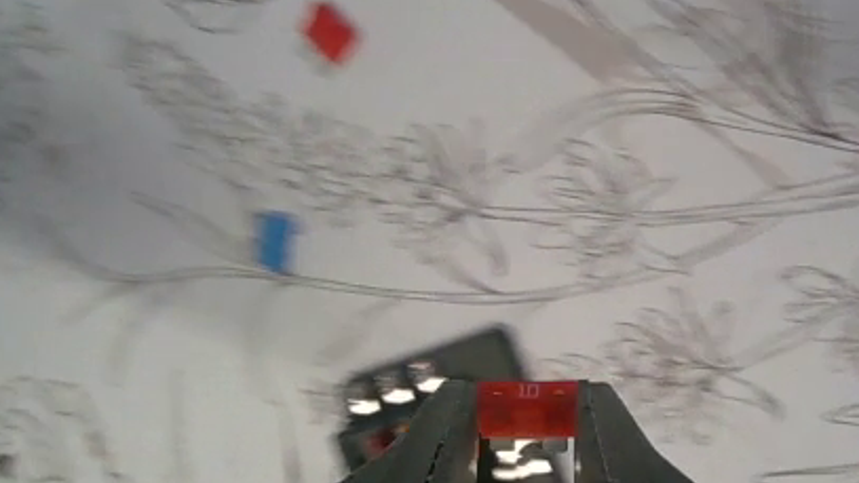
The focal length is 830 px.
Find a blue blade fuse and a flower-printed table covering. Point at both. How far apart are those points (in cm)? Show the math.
Blue blade fuse: at (277, 228), depth ≈ 30.3 cm
Flower-printed table covering: at (807, 138), depth ≈ 22.8 cm
Offset in the image plane ≈ 17.0 cm
Depth offset = 30.3 − 22.8 = 7.5 cm
Distance = √(offset in the image plane² + depth offset²) = √(17.0² + 7.5²) = 18.6 cm
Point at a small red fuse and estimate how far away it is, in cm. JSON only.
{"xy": [323, 24], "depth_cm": 28.1}
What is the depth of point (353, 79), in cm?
28.0
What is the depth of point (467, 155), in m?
0.27
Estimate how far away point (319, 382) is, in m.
0.31
